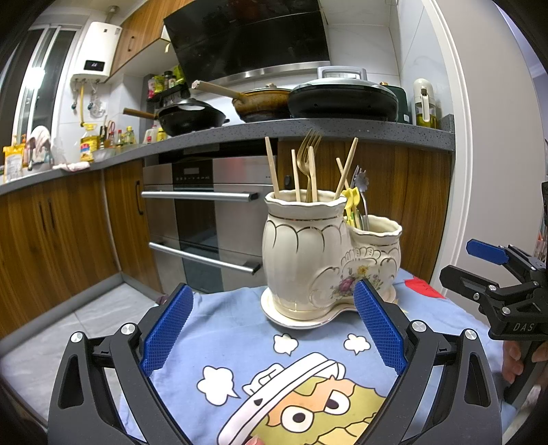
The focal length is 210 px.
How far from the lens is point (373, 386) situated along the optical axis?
5.39 inches

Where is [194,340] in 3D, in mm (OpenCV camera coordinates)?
(-87, 125, 193)

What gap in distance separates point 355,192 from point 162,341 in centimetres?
26.1

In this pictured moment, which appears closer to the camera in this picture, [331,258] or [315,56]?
[331,258]

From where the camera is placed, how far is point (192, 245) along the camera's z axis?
2.284 feet

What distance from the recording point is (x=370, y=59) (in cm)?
72.6

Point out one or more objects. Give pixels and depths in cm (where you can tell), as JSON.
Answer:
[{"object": "kitchen counter", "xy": [308, 127], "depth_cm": 42.7}, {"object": "floor", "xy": [68, 325]}, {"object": "blue cartoon cloth", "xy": [239, 342], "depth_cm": 20.1}, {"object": "cream ceramic double utensil holder", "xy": [318, 260], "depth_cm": 18.4}, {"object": "gold fork", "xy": [302, 161], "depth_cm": 24.7}, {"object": "oven", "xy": [206, 218], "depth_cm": 63.9}]

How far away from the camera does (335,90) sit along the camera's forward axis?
35.5 centimetres

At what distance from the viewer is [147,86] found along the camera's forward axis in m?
1.15

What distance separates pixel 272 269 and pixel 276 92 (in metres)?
0.66

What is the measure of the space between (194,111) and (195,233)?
23.04 inches

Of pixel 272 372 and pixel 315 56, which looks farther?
pixel 315 56

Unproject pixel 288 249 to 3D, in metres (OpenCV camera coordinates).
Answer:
(0.013, 0.021, 0.187)

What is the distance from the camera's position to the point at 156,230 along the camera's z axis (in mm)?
763

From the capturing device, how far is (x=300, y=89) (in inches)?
15.40

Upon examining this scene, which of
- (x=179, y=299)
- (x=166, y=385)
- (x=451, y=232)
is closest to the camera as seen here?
(x=179, y=299)

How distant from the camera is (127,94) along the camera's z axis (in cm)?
108.0

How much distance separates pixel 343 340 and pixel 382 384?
73 millimetres
